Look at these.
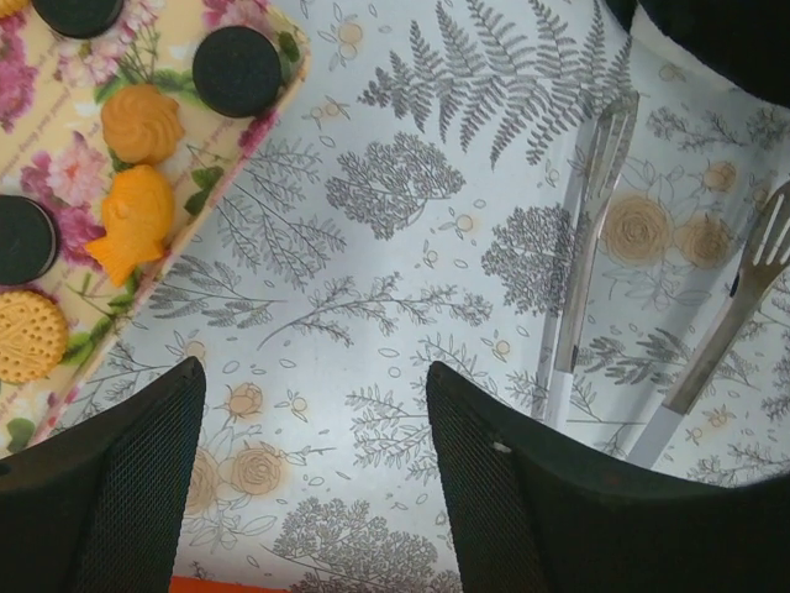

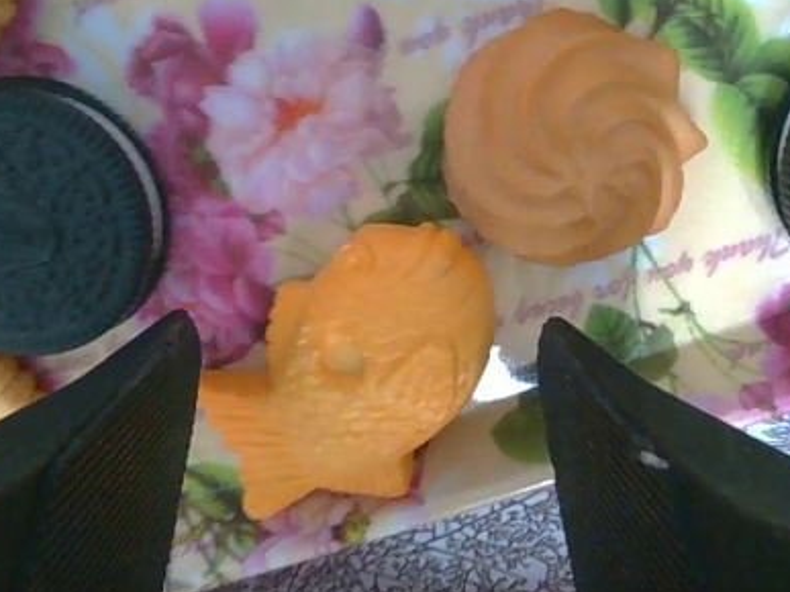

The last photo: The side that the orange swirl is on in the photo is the right.
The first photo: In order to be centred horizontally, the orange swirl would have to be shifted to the right.
